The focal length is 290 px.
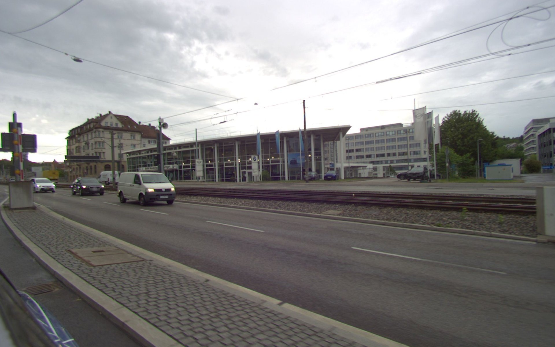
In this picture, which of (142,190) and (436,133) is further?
(436,133)

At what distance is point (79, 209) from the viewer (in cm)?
1625

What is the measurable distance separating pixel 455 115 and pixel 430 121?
21.0 meters

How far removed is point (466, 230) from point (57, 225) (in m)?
13.1

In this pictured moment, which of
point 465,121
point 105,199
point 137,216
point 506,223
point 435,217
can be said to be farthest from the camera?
point 465,121

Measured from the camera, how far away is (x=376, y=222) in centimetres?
1045

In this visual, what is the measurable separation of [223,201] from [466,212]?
12655 millimetres

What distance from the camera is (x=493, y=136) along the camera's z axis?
53512 millimetres

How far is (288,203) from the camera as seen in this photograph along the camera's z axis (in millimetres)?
15842

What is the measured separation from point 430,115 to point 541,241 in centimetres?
3072

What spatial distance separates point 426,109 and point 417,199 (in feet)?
68.5

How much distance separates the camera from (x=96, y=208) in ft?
56.1

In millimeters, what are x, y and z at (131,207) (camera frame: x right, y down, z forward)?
(-8413, 2011, 17062)

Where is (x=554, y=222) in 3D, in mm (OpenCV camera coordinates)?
(7747, 1335, 7936)

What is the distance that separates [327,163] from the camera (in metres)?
62.6

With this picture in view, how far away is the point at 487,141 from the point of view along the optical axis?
48.2 metres

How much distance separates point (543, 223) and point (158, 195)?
696 inches

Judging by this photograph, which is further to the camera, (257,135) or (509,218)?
(257,135)

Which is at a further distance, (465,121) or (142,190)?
(465,121)

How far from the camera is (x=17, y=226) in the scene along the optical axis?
9185 mm

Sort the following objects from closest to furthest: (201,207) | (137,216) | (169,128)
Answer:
(137,216)
(201,207)
(169,128)

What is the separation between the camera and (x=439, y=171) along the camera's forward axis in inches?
1434

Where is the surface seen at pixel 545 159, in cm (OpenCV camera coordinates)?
(7406, -350, 7856)
